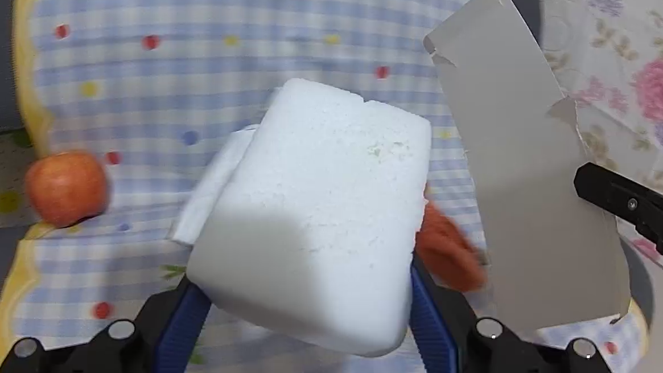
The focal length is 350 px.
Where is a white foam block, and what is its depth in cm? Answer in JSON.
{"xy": [304, 249], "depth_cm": 9.9}
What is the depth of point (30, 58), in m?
0.220
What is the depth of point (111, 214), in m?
0.297
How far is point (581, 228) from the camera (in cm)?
14.2
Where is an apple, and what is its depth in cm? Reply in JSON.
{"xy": [66, 184], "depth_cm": 24.5}
